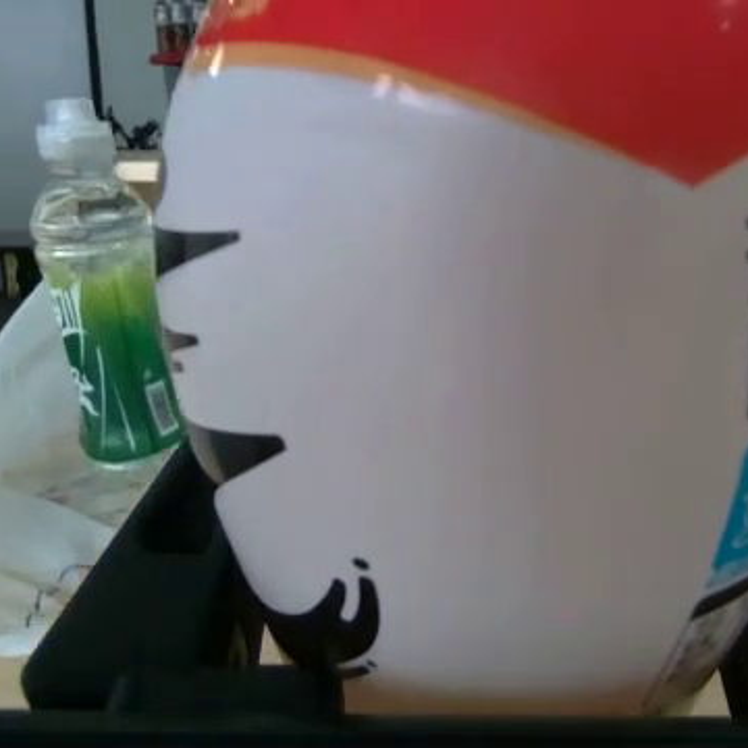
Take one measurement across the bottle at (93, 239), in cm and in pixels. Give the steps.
Real span ≈ 21.5 cm
Edges: (73, 100), (127, 466)
Span in the image = sqrt((127 - 73)^2 + (466 - 100)^2) = 370 px
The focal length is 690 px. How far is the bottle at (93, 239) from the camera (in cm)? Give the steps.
Distance from the camera = focal length * real span / span in the image = 690 * 21.5 / 370 = 40.1 cm
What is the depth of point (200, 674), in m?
0.065
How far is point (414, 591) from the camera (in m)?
0.064
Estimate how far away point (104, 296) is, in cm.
39.2
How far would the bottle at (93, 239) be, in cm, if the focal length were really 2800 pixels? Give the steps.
Distance from the camera = focal length * real span / span in the image = 2800 * 21.5 / 370 = 162.7 cm
